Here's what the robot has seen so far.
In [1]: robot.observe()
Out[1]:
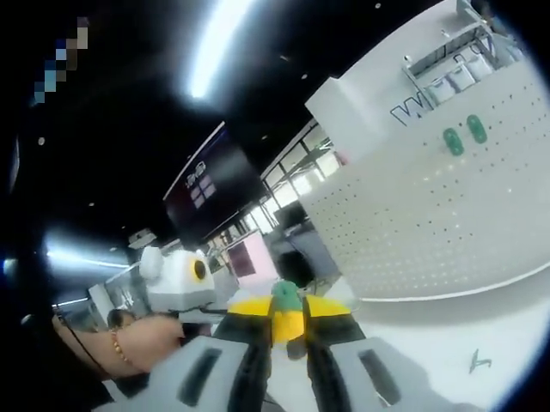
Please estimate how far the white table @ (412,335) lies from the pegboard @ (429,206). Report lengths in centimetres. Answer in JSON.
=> {"estimate_cm": 26.9}
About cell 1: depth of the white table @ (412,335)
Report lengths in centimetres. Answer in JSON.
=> {"estimate_cm": 24.2}
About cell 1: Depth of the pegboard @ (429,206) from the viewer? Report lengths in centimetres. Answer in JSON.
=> {"estimate_cm": 25.0}
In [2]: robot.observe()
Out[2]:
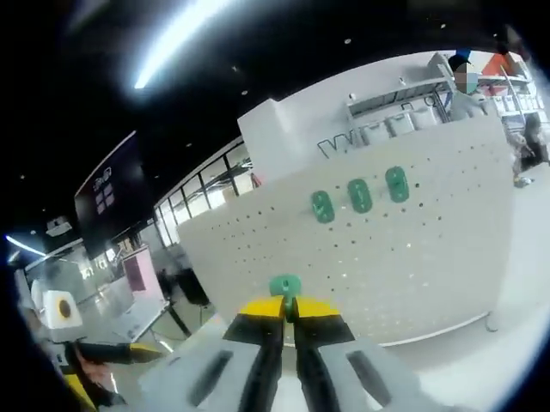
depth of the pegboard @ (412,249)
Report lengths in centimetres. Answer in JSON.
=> {"estimate_cm": 20.5}
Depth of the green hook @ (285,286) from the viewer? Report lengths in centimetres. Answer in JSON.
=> {"estimate_cm": 13.2}
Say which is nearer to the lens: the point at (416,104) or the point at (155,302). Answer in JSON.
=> {"estimate": "point at (155,302)"}
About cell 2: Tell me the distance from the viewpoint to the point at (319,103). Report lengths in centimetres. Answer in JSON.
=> {"estimate_cm": 245.6}
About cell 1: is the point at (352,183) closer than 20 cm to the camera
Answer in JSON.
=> {"estimate": false}
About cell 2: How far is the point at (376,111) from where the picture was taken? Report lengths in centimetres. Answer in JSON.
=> {"estimate_cm": 208.1}
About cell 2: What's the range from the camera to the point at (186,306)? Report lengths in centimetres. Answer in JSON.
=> {"estimate_cm": 213.6}
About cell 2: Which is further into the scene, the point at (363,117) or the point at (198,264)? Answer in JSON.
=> {"estimate": "point at (363,117)"}
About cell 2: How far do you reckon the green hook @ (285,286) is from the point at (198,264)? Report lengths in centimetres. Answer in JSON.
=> {"estimate_cm": 38.0}
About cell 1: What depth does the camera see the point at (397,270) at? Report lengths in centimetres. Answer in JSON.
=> {"estimate_cm": 35.1}
